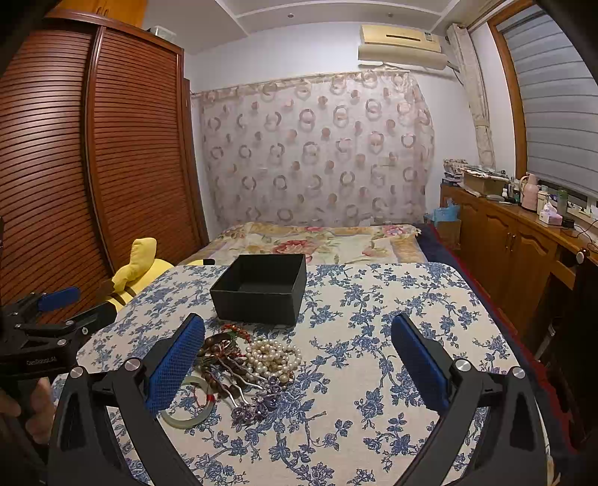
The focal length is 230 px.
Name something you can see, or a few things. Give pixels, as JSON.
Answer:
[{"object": "open black box", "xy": [262, 287]}, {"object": "pearl necklace", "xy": [273, 357]}, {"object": "pale green bangle", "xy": [187, 419]}]

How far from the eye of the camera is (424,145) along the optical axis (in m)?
1.779

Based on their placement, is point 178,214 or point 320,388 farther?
point 178,214

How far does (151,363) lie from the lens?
0.221 ft

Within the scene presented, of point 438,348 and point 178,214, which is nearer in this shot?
point 438,348

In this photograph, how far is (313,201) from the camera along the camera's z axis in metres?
2.208

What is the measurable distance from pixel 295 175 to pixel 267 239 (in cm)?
94.8

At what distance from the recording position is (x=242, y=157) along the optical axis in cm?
212.4

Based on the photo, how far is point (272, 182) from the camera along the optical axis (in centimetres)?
218.8

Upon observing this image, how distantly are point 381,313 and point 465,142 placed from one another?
2.377 metres

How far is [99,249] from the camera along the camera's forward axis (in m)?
0.698

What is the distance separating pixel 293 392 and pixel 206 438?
109 mm

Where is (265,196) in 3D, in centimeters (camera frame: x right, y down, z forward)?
(-32.3, -56.4, 225.2)

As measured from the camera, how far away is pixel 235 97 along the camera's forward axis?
6.163ft

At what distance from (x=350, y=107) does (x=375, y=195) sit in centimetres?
88.8

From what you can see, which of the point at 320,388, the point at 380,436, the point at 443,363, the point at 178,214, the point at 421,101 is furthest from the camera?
the point at 421,101

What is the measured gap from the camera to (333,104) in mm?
1812

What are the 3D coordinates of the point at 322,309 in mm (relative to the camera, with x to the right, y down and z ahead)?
(38, 89, 351)
